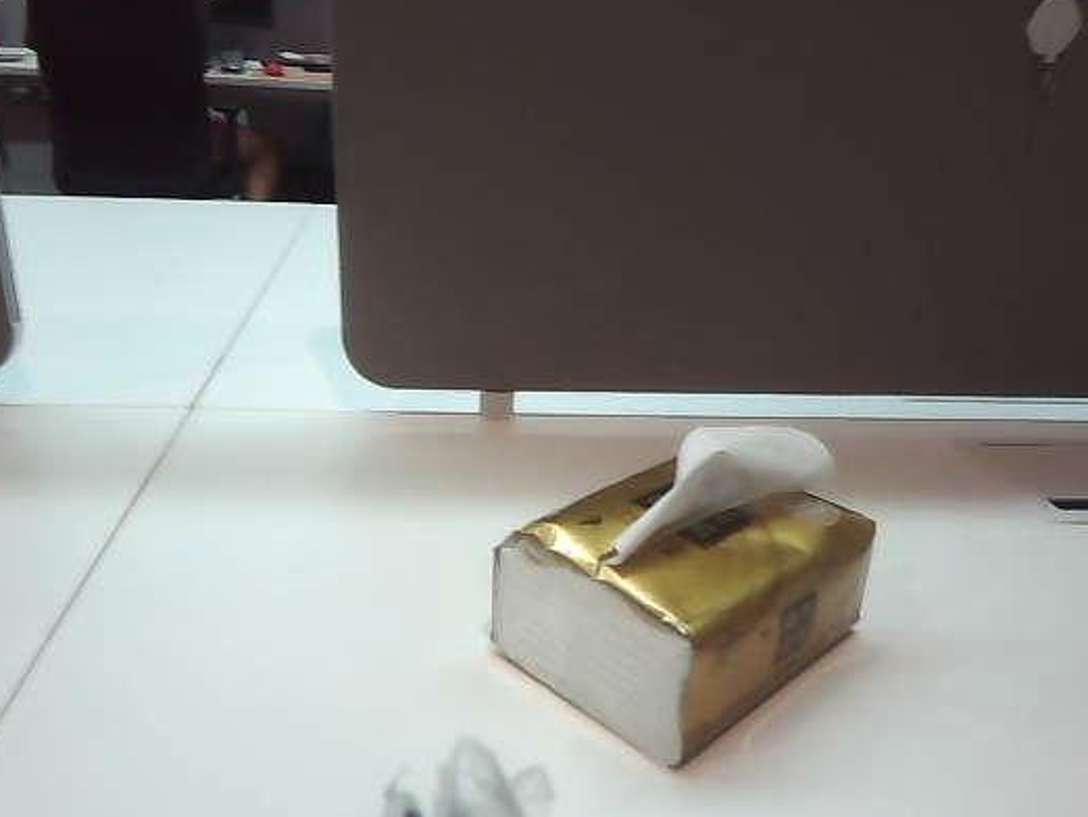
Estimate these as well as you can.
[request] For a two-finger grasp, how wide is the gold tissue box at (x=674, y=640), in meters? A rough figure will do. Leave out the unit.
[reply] 0.13
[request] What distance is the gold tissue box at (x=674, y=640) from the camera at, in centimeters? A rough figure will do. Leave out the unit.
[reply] 33
